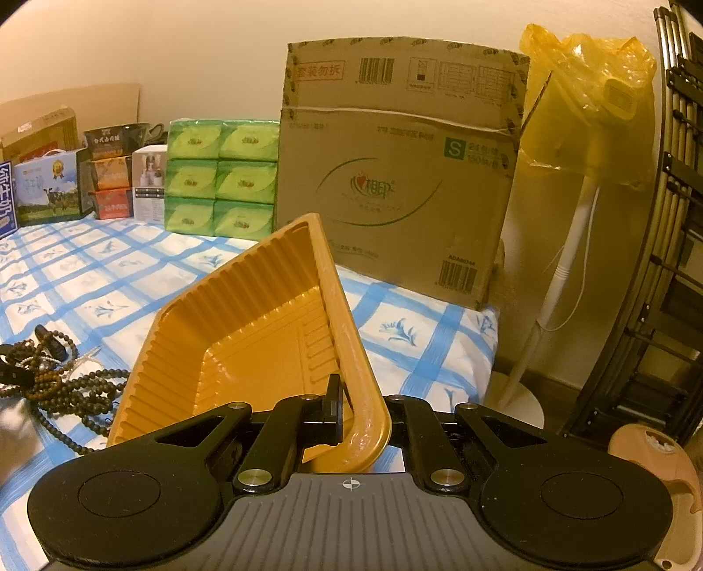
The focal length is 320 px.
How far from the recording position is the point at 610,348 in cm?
62.2

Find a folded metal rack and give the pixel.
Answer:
[677,220]

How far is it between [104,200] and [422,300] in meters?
0.827

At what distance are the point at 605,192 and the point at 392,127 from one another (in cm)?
70.5

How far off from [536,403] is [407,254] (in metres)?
0.774

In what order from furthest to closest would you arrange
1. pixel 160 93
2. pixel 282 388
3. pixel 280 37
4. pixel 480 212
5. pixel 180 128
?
pixel 160 93, pixel 280 37, pixel 180 128, pixel 480 212, pixel 282 388

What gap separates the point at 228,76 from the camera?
1.077m

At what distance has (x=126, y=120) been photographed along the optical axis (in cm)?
136.4

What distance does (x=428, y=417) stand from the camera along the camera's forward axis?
8.2 cm

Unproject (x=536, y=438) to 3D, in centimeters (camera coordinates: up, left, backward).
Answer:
(-3.1, -4.3, -6.2)

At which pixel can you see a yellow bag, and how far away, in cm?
[585, 110], 44.3 cm

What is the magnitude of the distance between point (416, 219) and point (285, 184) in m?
0.249

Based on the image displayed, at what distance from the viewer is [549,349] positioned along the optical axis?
95.5 centimetres

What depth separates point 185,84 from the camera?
1182 millimetres

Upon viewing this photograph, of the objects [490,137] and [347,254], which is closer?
[490,137]

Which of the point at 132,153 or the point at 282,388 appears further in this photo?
the point at 132,153

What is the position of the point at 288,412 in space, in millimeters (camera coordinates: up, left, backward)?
(-29, 17, -84)

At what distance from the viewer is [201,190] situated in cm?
59.3

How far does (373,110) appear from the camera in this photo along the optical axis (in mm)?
423
